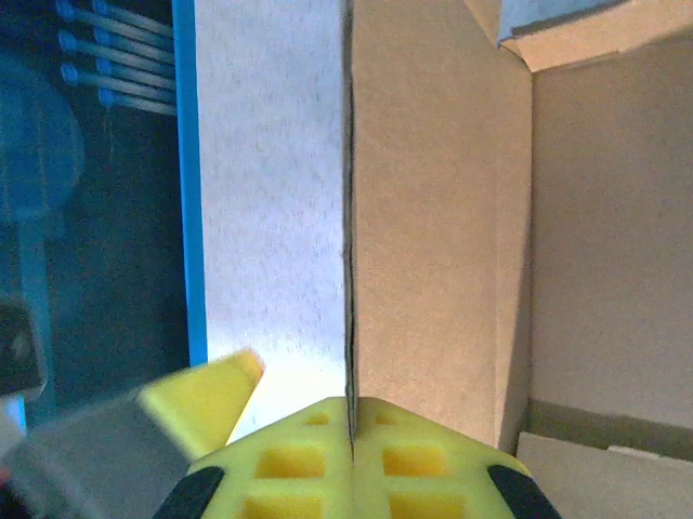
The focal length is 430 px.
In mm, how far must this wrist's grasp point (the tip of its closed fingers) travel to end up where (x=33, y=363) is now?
164

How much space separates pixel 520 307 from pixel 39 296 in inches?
20.42

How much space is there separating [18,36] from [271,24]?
28.2 centimetres

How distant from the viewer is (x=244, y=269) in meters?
0.518

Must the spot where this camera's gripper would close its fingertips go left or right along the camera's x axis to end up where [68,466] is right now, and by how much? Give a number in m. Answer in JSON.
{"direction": "left", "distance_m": 0.085}

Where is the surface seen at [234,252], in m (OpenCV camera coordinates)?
(-0.142, -0.014, 0.529)

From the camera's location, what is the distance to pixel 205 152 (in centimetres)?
55.5

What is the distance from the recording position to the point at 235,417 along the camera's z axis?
0.148m

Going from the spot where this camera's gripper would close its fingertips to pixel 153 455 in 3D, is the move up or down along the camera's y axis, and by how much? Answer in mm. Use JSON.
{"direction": "down", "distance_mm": 25}

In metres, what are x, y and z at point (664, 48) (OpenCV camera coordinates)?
(0.180, -0.123, 0.238)

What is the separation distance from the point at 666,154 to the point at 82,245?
0.586m

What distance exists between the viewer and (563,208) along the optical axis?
26.9cm

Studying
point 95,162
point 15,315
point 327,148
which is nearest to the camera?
point 15,315

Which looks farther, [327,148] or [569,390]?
[327,148]

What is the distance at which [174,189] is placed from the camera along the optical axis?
611mm

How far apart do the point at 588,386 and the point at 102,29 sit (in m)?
0.652

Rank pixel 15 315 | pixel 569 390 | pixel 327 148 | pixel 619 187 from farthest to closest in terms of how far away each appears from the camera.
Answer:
1. pixel 327 148
2. pixel 569 390
3. pixel 619 187
4. pixel 15 315

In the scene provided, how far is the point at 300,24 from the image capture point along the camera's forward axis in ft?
1.406

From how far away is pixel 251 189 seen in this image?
497 millimetres

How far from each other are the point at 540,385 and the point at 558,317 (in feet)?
0.159

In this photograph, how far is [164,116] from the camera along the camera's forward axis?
594 mm

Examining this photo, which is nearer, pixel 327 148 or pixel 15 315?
pixel 15 315

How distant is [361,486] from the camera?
0.059 metres

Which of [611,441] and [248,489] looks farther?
[611,441]

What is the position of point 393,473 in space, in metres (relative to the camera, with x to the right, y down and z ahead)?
(0.008, 0.035, 0.071)

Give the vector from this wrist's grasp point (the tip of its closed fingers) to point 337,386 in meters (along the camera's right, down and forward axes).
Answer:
(-0.012, 0.090, 0.336)

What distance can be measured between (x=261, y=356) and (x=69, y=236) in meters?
0.276
